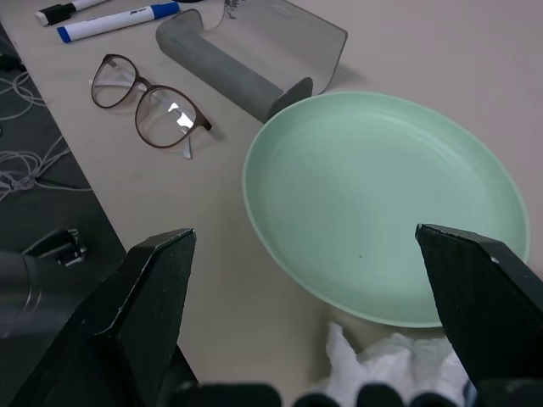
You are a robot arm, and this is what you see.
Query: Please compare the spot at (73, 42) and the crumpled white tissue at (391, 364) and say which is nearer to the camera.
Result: crumpled white tissue at (391, 364)
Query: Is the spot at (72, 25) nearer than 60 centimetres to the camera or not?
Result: Yes.
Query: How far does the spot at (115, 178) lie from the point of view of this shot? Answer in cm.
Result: 23.8
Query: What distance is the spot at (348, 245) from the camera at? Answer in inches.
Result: 8.2
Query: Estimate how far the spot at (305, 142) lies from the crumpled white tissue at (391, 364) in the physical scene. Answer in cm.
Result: 15.5
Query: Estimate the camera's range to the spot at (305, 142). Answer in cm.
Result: 25.0
